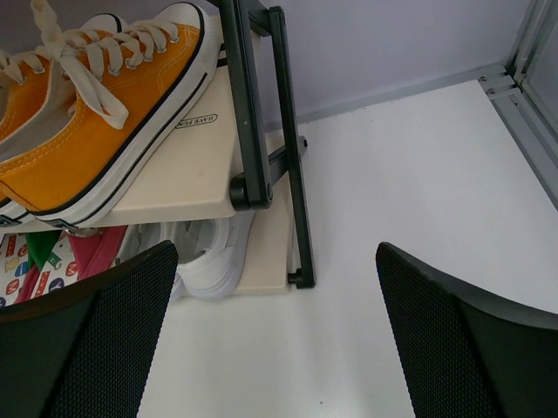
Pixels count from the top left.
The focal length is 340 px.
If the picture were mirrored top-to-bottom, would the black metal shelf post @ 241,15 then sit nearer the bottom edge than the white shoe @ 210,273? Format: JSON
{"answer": "yes"}
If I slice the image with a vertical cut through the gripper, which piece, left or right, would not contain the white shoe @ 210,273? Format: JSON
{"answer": "right"}
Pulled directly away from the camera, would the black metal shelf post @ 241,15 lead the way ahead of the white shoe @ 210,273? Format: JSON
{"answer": "no"}
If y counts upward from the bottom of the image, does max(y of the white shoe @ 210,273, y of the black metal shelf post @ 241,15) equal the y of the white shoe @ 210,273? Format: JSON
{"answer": "no"}
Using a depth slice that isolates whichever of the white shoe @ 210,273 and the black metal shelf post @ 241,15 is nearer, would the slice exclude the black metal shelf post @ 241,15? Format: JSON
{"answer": "no"}
